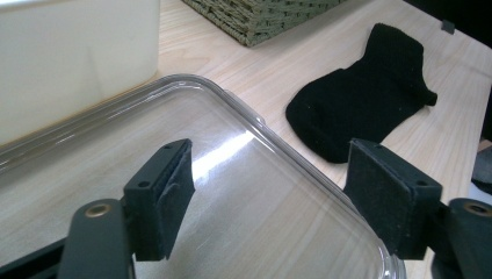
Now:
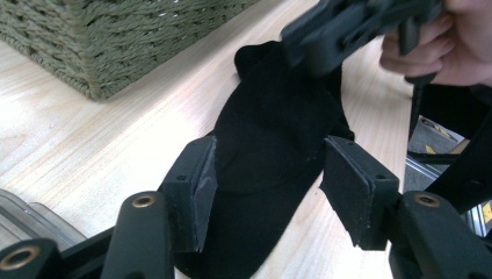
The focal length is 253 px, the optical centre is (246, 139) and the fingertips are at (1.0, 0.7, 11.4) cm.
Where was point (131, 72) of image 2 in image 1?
[269, 31]
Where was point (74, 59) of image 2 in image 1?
[245, 13]
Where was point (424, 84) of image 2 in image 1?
out of view
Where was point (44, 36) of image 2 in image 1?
out of view
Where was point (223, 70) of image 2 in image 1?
[324, 44]
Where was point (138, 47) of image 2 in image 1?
[278, 13]
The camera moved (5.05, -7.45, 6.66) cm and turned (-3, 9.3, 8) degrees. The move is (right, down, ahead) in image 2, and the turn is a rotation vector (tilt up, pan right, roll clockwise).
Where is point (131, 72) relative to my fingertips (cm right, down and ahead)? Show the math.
In image 1: (269, 31)
Lens distortion: small
Corrected for the turn = (269, 31) rotated by (3, -9.3, -8) degrees = (211, 15)
Parallax in x = 211 − 131 = 80 px
Pixels from centre = 211 − 246 = -35 px
Depth = (focal length × move right − pixels from centre × move ahead) ÷ parallax = (253 × 5.05 − (-35) × 6.66) ÷ 80 = (1277.65 − (-233.1)) ÷ 80 = 1510.75 ÷ 80 = 18.9 cm
Right of the camera = (x − centre x) × depth ÷ focal length = (131 − 246) × 18.9 ÷ 253 = -8.6 cm
Down from the camera = (y − centre y) × depth ÷ focal length = (72 − 139) × 18.9 ÷ 253 = -5.0 cm
From the fingertips = (right, down, depth) − fingertips = (-8.6, -5.0, 18.9) − (1.0, 0.7, 11.4) = (-9.6, -5.7, 7.5) cm
Between the fingers? no
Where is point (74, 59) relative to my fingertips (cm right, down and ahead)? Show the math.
In image 1: (245, 13)
Lens distortion: small
Corrected for the turn = (245, 13) rotated by (3, -9.3, -8) degrees = (184, -2)
Parallax in x = 184 − 74 = 110 px
Pixels from centre = 184 − 246 = -62 px
Depth = (focal length × move right − pixels from centre × move ahead) ÷ parallax = (253 × 5.05 − (-62) × 6.66) ÷ 110 = (1277.65 − (-412.92)) ÷ 110 = 1690.57 ÷ 110 = 15.4 cm
Right of the camera = (x − centre x) × depth ÷ focal length = (74 − 246) × 15.4 ÷ 253 = -10.5 cm
Down from the camera = (y − centre y) × depth ÷ focal length = (59 − 139) × 15.4 ÷ 253 = -4.9 cm
From the fingertips = (right, down, depth) − fingertips = (-10.5, -4.9, 15.4) − (1.0, 0.7, 11.4) = (-11.5, -5.6, 4.0) cm
Between the fingers? no
